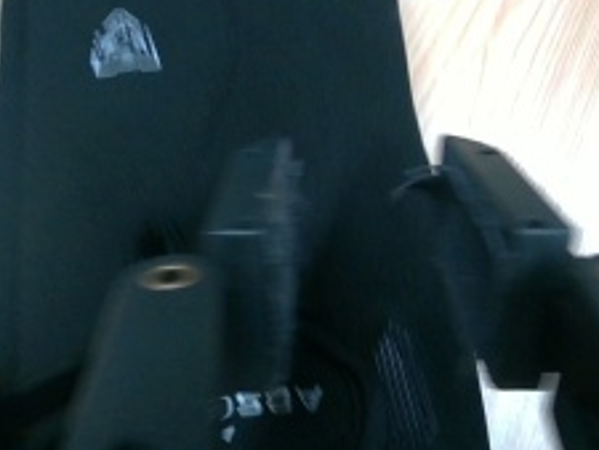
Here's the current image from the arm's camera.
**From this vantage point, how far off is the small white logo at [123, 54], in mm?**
Somewhere near 154 mm.

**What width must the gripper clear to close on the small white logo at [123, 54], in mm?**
I'd say 15 mm.

